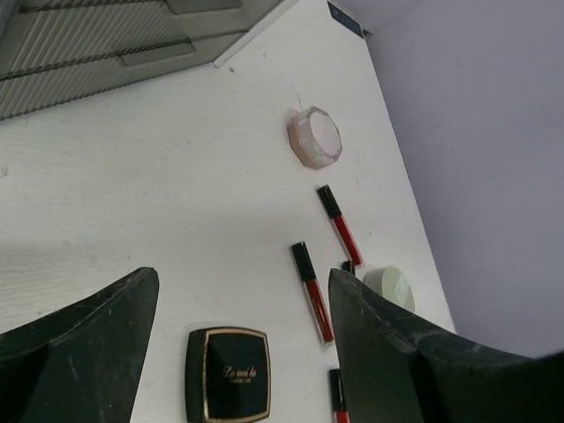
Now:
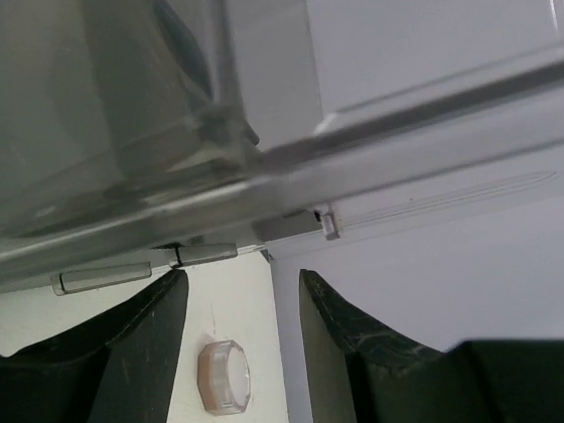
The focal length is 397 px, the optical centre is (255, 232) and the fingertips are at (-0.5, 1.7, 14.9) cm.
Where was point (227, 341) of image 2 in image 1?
[309, 109]
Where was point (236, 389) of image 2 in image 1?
[323, 143]
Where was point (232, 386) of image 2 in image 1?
[318, 142]
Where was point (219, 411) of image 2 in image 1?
[314, 163]
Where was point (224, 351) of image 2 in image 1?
[306, 117]
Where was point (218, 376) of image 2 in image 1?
[304, 136]
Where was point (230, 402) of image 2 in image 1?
[321, 154]
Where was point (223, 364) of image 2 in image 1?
[307, 126]
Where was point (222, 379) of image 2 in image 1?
[308, 137]
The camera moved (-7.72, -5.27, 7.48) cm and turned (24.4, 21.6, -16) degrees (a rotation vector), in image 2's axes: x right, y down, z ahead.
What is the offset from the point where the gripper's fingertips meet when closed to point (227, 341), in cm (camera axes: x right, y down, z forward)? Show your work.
Match in image 1: (309, 109)
Lens distortion: small
Corrected for the turn = (309, 109) rotated by (-24.4, -21.6, 16) degrees = (165, 279)
Parallax in x = 165 − 227 = -62 px
Pixels from centre = 165 − 255 = -90 px
Depth = (focal length × move right − pixels from centre × move ahead) / parallax = (397 × (-7.72) − (-90) × 7.48) / (-62) = (-3064.84 − (-673.2)) / (-62) = -2391.64 / (-62) = 38.6 cm
Right of the camera = (x − centre x) × depth / focal length = (227 − 255) × 38.6 / 397 = -2.7 cm
Down from the camera = (y − centre y) × depth / focal length = (341 − 232) × 38.6 / 397 = 10.6 cm
Offset = (right, down, depth) − fingertips = (-2.7, 10.6, 38.6) − (-0.5, 1.7, 14.9) = (-2.2, 8.9, 23.7) cm
Between the fingers? no
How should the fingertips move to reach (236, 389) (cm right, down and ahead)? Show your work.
Match in image 1: (323, 143)
Lens distortion: small
Corrected for the turn = (323, 143) rotated by (-24.4, -21.6, 16) degrees = (169, 315)
Parallax in y = 315 − 389 = -74 px
Pixels from centre = 315 − 232 = 83 px
Depth = (focal length × move down − pixels from centre × move ahead) / parallax = (397 × (-5.27) − 83 × 7.48) / (-74) = (-2092.19 − 620.84) / (-74) = -2713.03 / (-74) = 36.7 cm
Right of the camera = (x − centre x) × depth / focal length = (236 − 255) × 36.7 / 397 = -1.8 cm
Down from the camera = (y − centre y) × depth / focal length = (389 − 232) × 36.7 / 397 = 14.5 cm
Offset = (right, down, depth) − fingertips = (-1.8, 14.5, 36.7) − (-0.5, 1.7, 14.9) = (-1.3, 12.8, 21.8) cm
Between the fingers? no
